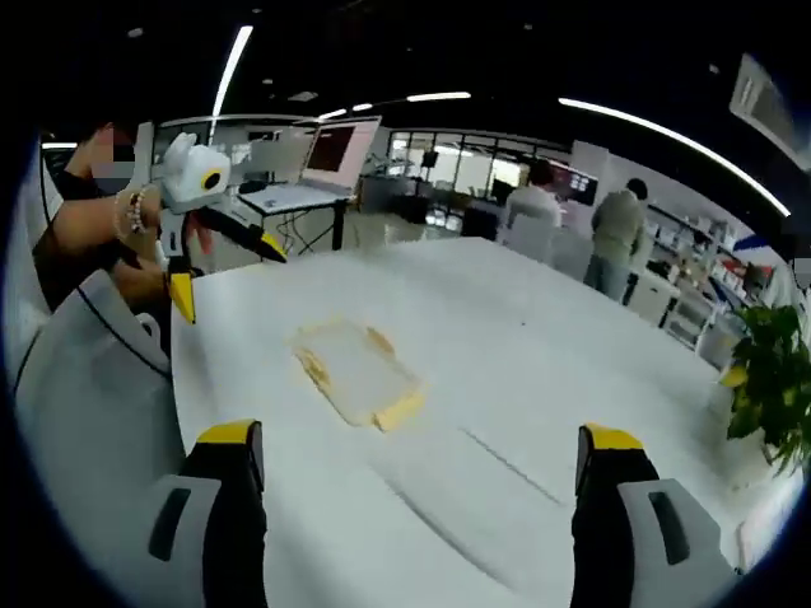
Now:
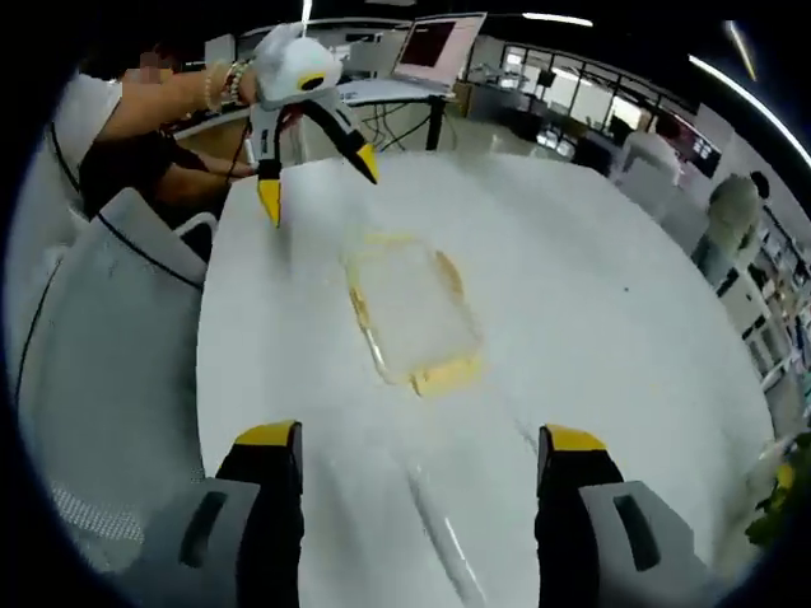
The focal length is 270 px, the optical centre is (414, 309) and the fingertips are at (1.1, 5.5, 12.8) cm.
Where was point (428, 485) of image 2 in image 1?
[412, 492]
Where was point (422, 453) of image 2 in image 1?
[398, 470]
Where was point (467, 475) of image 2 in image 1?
[442, 478]
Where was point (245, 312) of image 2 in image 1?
[217, 393]
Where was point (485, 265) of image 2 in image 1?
[406, 331]
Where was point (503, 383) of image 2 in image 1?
[446, 409]
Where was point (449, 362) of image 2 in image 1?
[397, 401]
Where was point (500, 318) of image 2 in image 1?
[428, 365]
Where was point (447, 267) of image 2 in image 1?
[377, 337]
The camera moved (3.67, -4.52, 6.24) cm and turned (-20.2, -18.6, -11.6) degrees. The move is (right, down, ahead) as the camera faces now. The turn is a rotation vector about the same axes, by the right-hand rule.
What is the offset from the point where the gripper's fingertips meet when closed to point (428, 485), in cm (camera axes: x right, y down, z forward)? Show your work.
Same point in image 1: (412, 492)
Lens distortion: large, but it mostly cancels out here
Corrected for the turn = (412, 492) rotated by (20.2, 18.6, 11.6) degrees = (472, 384)
Disparity in y = 384 − 485 = -101 px
Pixels from centre = 384 − 309 = 75 px
Depth = (focal length × move down − pixels from centre × move ahead) / disparity = (270 × (-4.52) − 75 × 6.24) / (-101) = (-1220.4 − 468) / (-101) = -1688.4 / (-101) = 16.7 cm
Right of the camera ≈ 1.0 cm
Down from the camera ≈ 12.8 cm
From the fingertips = (right, down, depth) − fingertips = (1.0, 12.8, 16.7) − (1.1, 5.5, 12.8) = (-0.1, 7.3, 3.9) cm
Between the fingers? no
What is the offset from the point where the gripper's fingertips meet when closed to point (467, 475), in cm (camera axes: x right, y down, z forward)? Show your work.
Same point in image 1: (442, 478)
Lens distortion: large, but it mostly cancels out here
Corrected for the turn = (442, 478) rotated by (20.2, 18.6, 11.6) degrees = (502, 382)
Disparity in y = 382 − 475 = -93 px
Pixels from centre = 382 − 309 = 73 px
Depth = (focal length × move down − pixels from centre × move ahead) / disparity = (270 × (-4.52) − 73 × 6.24) / (-93) = (-1220.4 − 455.52) / (-93) = -1675.92 / (-93) = 18.0 cm
Right of the camera ≈ 4.2 cm
Down from the camera ≈ 12.9 cm
From the fingertips = (right, down, depth) − fingertips = (4.2, 12.9, 18.0) − (1.1, 5.5, 12.8) = (3.1, 7.4, 5.2) cm
Between the fingers? no
